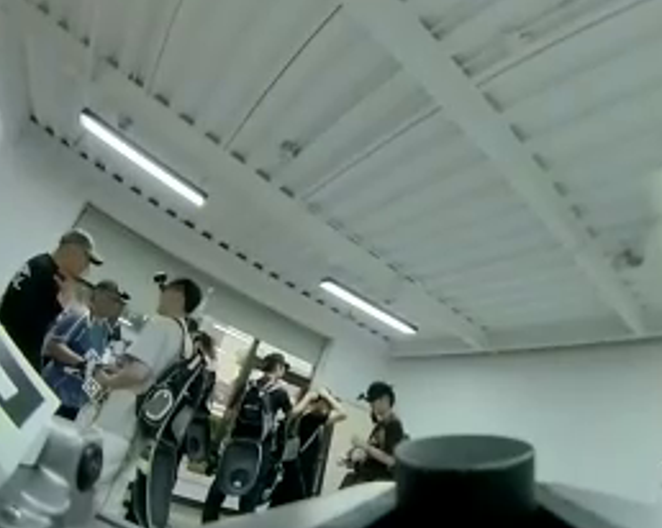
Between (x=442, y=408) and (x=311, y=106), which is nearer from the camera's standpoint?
(x=311, y=106)

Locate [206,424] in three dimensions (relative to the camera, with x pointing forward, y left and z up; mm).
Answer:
(3846, 1296, -1541)

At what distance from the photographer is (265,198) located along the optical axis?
11.202 ft

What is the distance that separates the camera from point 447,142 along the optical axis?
2.20 m

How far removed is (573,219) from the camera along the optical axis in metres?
2.13

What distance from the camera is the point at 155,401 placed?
6.076ft

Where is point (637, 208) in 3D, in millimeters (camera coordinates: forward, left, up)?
(1868, -1836, 387)

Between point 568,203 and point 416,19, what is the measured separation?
142.7cm

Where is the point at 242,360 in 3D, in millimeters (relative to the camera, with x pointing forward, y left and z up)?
(4963, 1127, -1169)

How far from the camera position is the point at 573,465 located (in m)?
2.80

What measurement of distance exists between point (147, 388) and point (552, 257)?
278.3 cm

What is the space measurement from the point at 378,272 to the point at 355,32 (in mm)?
2345

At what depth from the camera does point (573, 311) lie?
316.6 cm

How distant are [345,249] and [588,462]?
3.02m

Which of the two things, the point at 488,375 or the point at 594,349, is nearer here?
the point at 594,349

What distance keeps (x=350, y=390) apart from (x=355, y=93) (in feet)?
13.04

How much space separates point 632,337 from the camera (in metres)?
2.72

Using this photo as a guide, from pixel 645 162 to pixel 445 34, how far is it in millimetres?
1276

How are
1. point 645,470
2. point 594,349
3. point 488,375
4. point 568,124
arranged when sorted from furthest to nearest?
point 488,375, point 594,349, point 645,470, point 568,124

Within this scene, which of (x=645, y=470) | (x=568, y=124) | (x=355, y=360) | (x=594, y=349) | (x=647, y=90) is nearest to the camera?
(x=647, y=90)

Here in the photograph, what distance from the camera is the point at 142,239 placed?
15.204 feet

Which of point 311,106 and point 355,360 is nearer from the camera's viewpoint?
point 311,106

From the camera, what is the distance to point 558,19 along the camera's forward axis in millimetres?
1317
